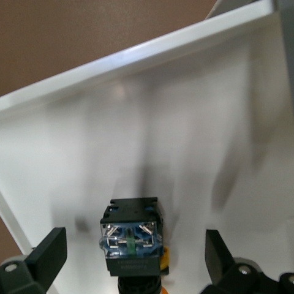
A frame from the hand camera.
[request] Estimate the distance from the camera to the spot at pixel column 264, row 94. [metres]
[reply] 0.13
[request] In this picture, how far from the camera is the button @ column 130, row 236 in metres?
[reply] 0.14
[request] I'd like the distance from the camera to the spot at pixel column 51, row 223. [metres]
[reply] 0.18
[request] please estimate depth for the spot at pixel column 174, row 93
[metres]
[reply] 0.14
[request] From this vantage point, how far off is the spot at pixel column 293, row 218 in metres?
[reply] 0.16
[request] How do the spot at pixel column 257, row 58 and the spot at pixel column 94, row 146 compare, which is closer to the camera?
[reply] spot at pixel column 257, row 58
